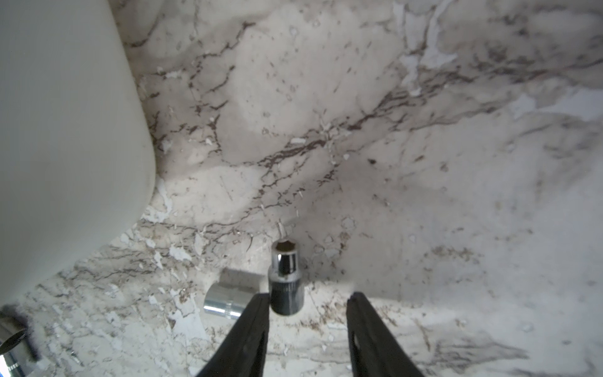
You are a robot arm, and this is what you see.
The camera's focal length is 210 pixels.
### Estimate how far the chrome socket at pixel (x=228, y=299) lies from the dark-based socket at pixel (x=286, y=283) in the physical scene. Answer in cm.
~3.3 centimeters.

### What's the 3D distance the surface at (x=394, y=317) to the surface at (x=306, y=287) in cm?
~4.5 centimeters.

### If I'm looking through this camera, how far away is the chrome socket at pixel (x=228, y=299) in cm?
~10.4 centimeters.

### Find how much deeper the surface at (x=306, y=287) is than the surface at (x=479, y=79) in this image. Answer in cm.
~3.3 centimeters.

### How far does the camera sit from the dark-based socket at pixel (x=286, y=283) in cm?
~9.5 centimeters.

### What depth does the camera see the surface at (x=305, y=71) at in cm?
~8.3 centimeters.

